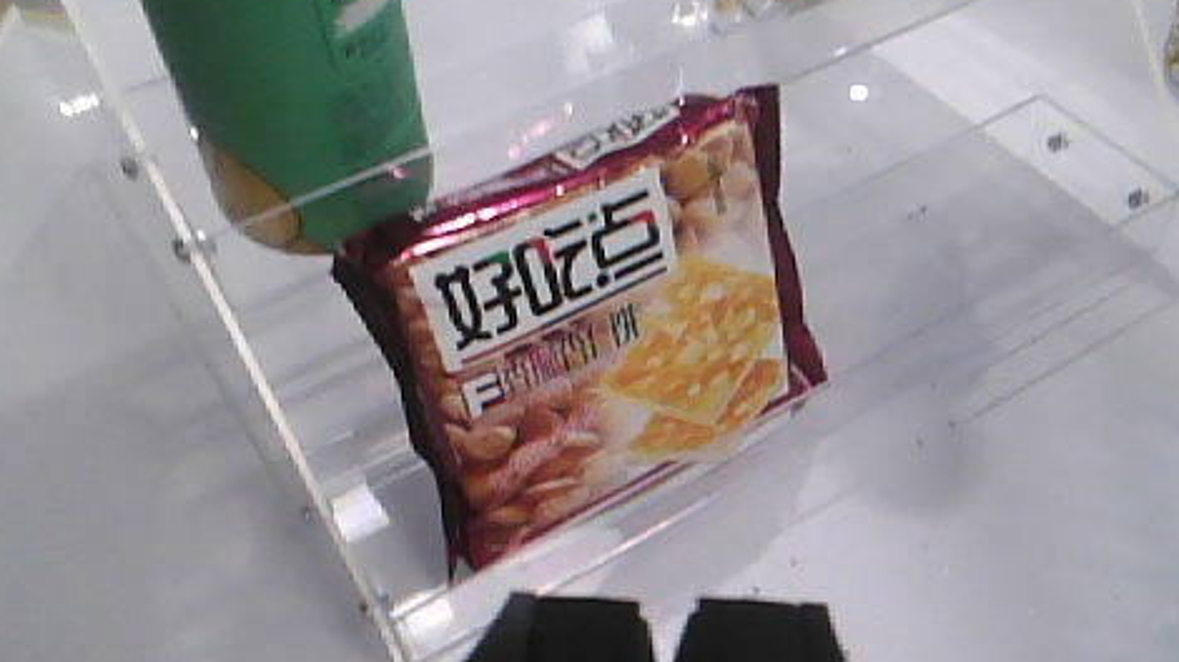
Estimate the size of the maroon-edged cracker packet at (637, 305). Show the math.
Actual span: about 13.4 cm
Opposite edges: (406, 405), (786, 241)
Span in the image = sqrt((786 - 406)^2 + (405 - 241)^2) = 414 px
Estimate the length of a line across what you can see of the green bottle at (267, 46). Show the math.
Actual span: about 6.2 cm
Opposite edges: (167, 64), (402, 22)
Span in the image = sqrt((402 - 167)^2 + (64 - 22)^2) = 239 px
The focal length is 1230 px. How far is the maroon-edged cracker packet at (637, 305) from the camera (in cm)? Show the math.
Depth = focal length * actual span / span in the image = 1230 * 13.4 / 414 = 39.8 cm
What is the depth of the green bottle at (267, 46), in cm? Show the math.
Depth = focal length * actual span / span in the image = 1230 * 6.2 / 239 = 31.9 cm
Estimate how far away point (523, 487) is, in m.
0.380
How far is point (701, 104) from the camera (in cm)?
37.0
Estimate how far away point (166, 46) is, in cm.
32.3
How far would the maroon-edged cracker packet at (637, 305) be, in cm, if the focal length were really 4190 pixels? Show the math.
Depth = focal length * actual span / span in the image = 4190 * 13.4 / 414 = 135.6 cm
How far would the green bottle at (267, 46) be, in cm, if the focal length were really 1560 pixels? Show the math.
Depth = focal length * actual span / span in the image = 1560 * 6.2 / 239 = 40.5 cm
